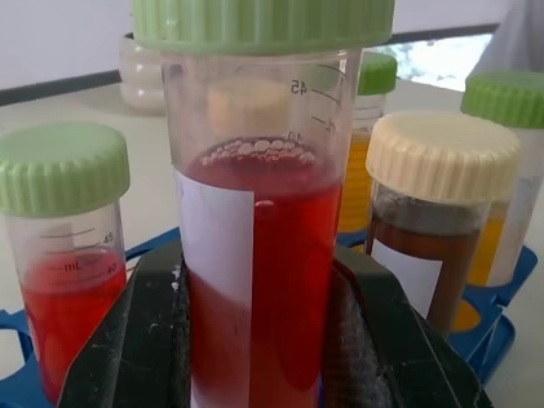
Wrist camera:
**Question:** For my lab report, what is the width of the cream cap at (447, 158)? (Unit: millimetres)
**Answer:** 34mm.

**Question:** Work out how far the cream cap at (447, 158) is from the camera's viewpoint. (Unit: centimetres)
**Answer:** 11.6cm.

